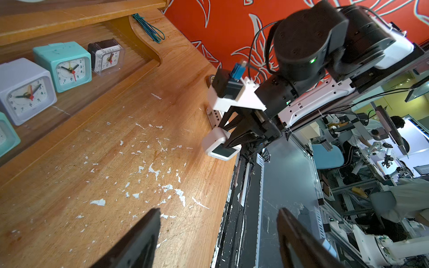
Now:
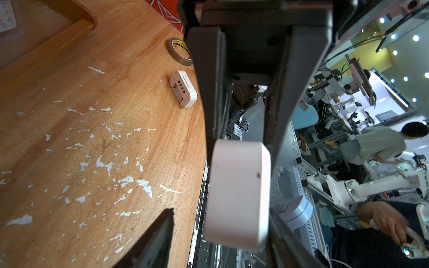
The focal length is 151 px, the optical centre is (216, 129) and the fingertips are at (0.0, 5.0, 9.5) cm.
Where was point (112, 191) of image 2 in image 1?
[157, 194]
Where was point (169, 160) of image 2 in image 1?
[201, 177]
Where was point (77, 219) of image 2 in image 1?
[132, 211]
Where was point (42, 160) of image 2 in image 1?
[116, 159]
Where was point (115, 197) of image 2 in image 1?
[158, 200]
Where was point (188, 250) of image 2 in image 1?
[209, 264]
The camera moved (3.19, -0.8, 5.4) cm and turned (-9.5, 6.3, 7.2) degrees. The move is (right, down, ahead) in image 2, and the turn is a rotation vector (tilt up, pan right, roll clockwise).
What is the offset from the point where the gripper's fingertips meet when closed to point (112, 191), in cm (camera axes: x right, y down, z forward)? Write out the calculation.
Same point in image 1: (157, 194)
Lens distortion: small
With the camera's turn undone = (157, 194) rotated by (9.5, -6.3, -7.2) degrees = (148, 176)
Shift in x = 148 - 112 = 36 px
Pixels from centre = 148 - 216 = -68 px
Depth = (focal length * move right - pixels from centre * move ahead) / shift = (151 * 3.19 - (-68) * 5.4) / 36 = (481.69 - (-367.2)) / 36 = 848.89 / 36 = 23.6 cm
Right of the camera ≈ -16.3 cm
Down from the camera ≈ 9.1 cm
From the fingertips = (right, down, depth) - fingertips = (-16.3, 9.1, 23.6) - (0.0, 5.0, 9.5) = (-16.3, 4.1, 14.1) cm
Is that point where the fingertips would close? no
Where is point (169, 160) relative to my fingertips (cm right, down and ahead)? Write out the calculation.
Same point in image 1: (201, 177)
Lens distortion: small
With the camera's turn undone = (201, 177) rotated by (9.5, -6.3, -7.2) degrees = (189, 154)
Shift in x = 189 - 169 = 20 px
Pixels from centre = 189 - 216 = -27 px
Depth = (focal length * move right - pixels from centre * move ahead) / shift = (151 * 3.19 - (-27) * 5.4) / 20 = (481.69 - (-145.8)) / 20 = 627.49 / 20 = 31.4 cm
Right of the camera ≈ -9.8 cm
Down from the camera ≈ 6.1 cm
From the fingertips = (right, down, depth) - fingertips = (-9.8, 6.1, 31.4) - (0.0, 5.0, 9.5) = (-9.8, 1.1, 21.9) cm
Is that point where the fingertips would close? no
